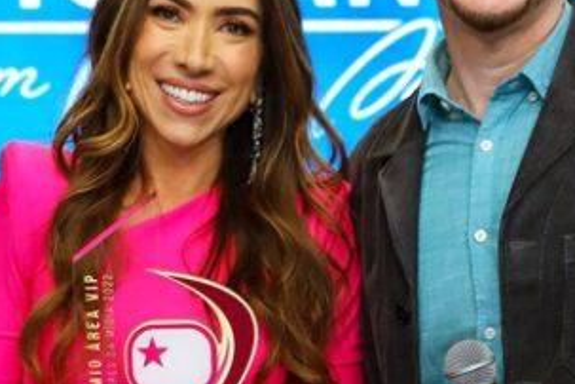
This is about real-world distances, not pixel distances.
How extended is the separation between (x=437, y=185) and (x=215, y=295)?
35 cm

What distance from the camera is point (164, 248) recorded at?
231 cm

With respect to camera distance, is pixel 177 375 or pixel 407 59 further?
pixel 407 59

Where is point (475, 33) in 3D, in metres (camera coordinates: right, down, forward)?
(0.26, -0.22, 2.21)

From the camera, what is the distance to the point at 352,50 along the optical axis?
568 cm

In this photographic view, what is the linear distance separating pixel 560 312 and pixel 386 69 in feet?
11.9

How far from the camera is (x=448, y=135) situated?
2272 mm

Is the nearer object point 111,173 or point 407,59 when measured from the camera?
point 111,173

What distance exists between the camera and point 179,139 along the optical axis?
2.29 metres

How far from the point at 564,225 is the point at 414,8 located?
3652mm

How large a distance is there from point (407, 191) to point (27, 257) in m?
0.56

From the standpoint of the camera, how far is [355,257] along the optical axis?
2.37 m

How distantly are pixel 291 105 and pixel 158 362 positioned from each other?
441mm

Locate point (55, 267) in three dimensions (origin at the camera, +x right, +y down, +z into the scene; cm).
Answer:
(-33, 11, 226)

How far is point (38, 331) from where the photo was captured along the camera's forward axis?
2252mm

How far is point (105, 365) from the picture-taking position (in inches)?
88.4

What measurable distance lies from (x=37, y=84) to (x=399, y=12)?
4.32 feet

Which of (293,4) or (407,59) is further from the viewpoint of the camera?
(407,59)

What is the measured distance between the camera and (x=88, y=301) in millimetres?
2262

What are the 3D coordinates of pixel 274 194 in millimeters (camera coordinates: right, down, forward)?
(-20, 4, 2372)

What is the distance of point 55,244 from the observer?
2.29 metres
